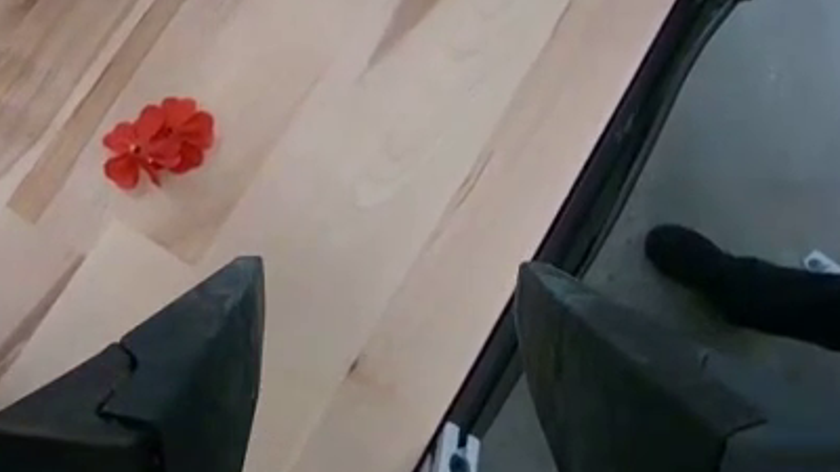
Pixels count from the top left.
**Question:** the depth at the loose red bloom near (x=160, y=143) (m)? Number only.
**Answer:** 0.314

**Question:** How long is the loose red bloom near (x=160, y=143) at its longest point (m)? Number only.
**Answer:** 0.055

